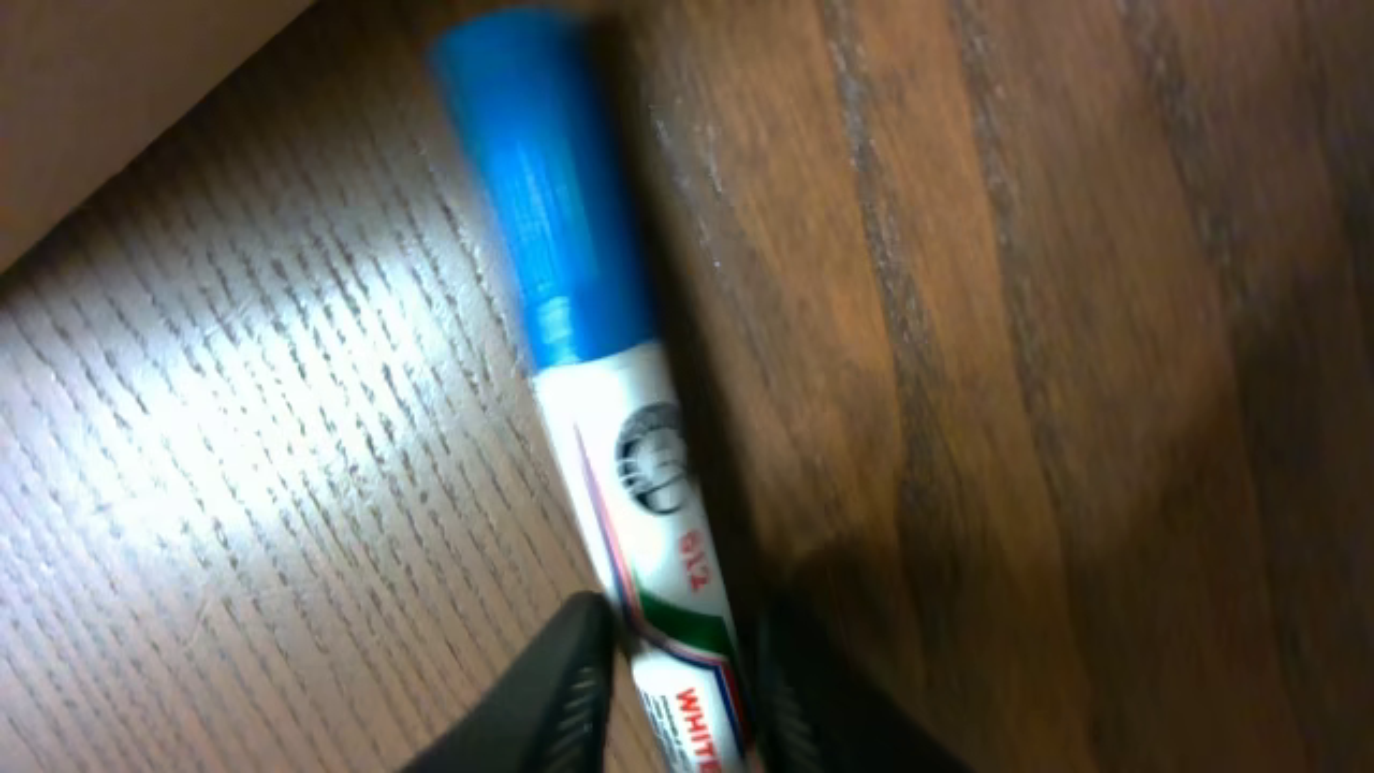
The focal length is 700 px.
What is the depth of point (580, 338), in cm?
7.9
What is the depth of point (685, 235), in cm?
8.9
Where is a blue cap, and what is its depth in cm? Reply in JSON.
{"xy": [527, 108], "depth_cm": 7.8}
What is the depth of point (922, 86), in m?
0.082
